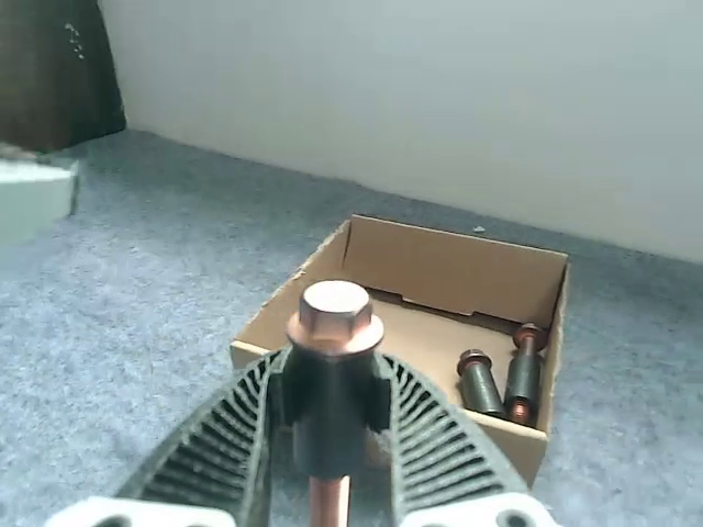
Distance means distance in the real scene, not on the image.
The vector from the point at column 259, row 289 to the point at column 245, row 256 has a length of 5 cm.
Of the point at column 499, row 168 and the point at column 259, row 289, the one in front from the camera's view is the point at column 259, row 289.
The Euclidean distance from the point at column 478, row 219 to the point at column 593, row 190 measures 10 cm.
Seen from the camera, the point at column 185, row 337 lies at a depth of 33 cm.
The distance from the point at column 185, row 337 to the point at column 516, row 153 is 32 cm.
